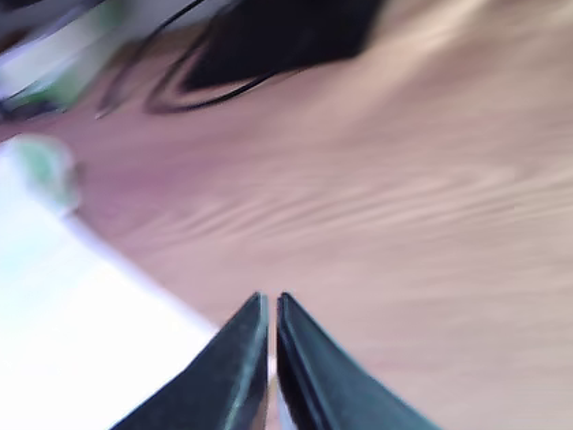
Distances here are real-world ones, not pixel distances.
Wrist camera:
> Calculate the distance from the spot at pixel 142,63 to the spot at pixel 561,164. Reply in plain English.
The spot at pixel 561,164 lies at a distance from the spot at pixel 142,63 of about 46.6 centimeters.
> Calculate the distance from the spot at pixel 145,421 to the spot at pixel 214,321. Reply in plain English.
The spot at pixel 214,321 lies at a distance from the spot at pixel 145,421 of about 23.1 centimeters.
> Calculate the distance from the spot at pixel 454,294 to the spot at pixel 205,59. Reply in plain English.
The spot at pixel 205,59 lies at a distance from the spot at pixel 454,294 of about 36.9 centimeters.
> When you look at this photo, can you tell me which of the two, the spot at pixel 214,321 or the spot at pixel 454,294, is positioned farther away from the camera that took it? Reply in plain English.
Of the spot at pixel 214,321 and the spot at pixel 454,294, the one farther from the camera is the spot at pixel 214,321.
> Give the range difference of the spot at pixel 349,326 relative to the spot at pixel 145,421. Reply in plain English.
Along the viewing axis, the spot at pixel 349,326 lies beyond the spot at pixel 145,421 by 19.1 centimeters.
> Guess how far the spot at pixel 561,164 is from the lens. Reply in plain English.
The photo places the spot at pixel 561,164 at a depth of 28.9 centimeters.
